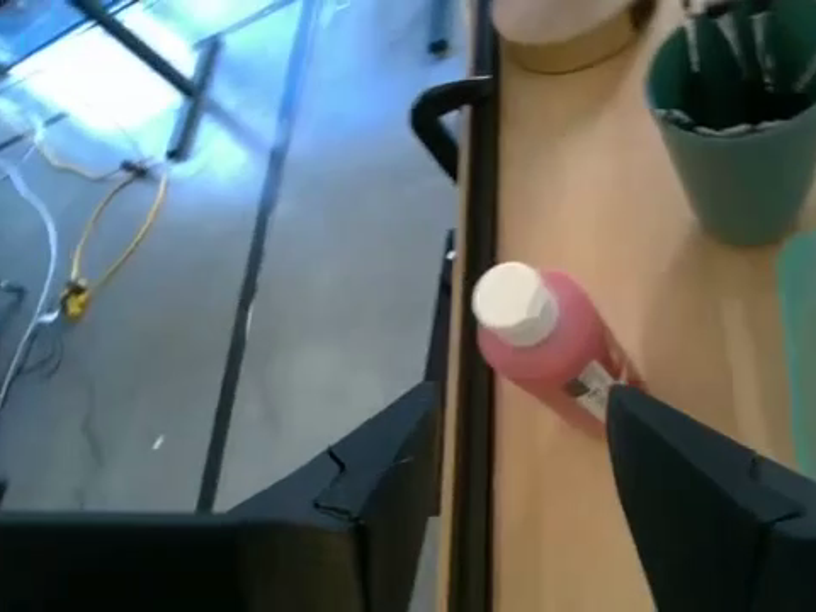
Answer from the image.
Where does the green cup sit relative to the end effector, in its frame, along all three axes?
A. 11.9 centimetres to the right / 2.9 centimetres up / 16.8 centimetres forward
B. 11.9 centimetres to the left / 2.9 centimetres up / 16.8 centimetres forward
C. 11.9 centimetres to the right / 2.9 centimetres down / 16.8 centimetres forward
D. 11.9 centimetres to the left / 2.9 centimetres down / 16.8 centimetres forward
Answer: A
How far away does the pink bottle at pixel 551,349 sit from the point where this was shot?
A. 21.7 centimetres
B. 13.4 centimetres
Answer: A
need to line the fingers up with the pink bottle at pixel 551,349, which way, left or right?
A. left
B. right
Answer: B
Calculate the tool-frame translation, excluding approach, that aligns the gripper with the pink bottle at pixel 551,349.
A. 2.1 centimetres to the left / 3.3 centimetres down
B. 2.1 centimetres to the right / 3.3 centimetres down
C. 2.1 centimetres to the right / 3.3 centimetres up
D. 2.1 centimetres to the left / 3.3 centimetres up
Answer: B
